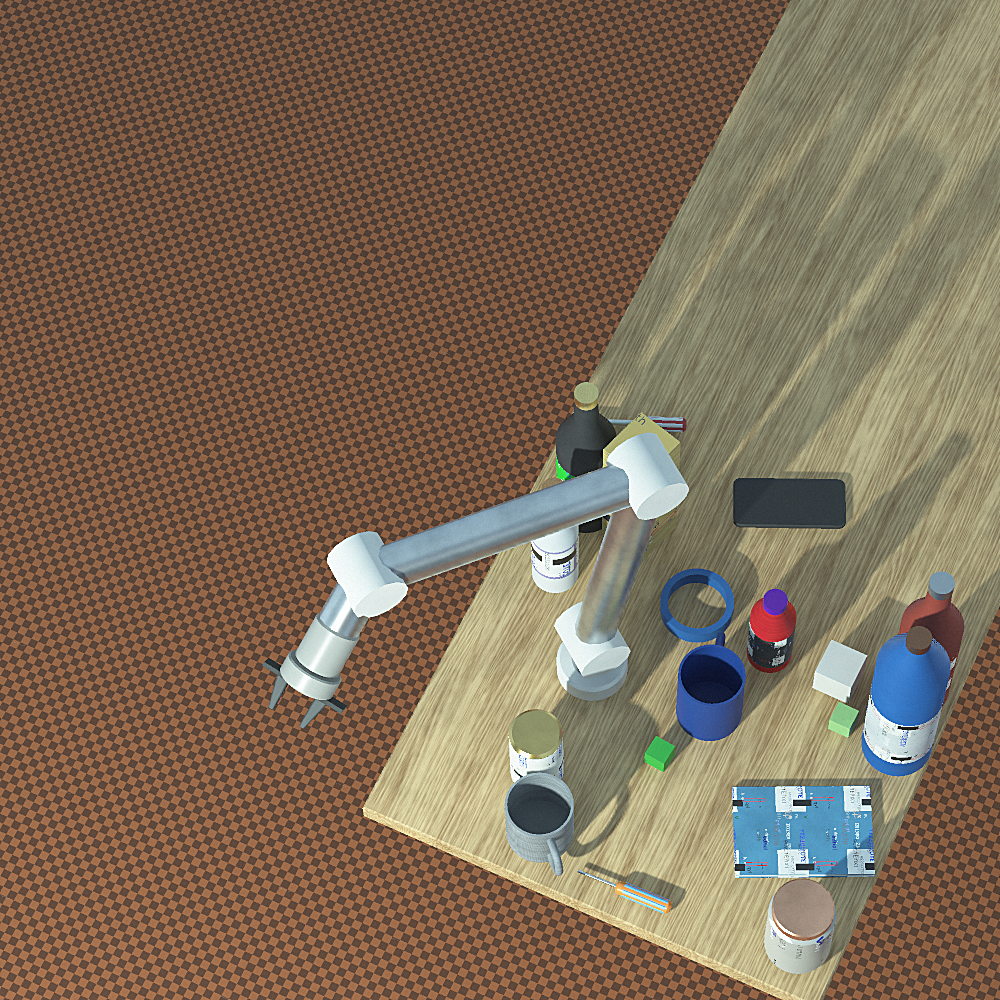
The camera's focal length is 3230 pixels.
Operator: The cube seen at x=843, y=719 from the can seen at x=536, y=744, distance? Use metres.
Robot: 0.40 m
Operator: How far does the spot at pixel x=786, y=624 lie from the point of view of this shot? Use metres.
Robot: 3.97 m
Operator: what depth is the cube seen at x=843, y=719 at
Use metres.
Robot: 4.01 m
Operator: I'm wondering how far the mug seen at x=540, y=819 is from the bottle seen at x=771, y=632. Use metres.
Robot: 0.37 m
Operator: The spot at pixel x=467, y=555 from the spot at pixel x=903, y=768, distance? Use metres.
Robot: 0.67 m
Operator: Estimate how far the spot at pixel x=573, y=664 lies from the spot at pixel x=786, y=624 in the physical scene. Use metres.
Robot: 0.27 m
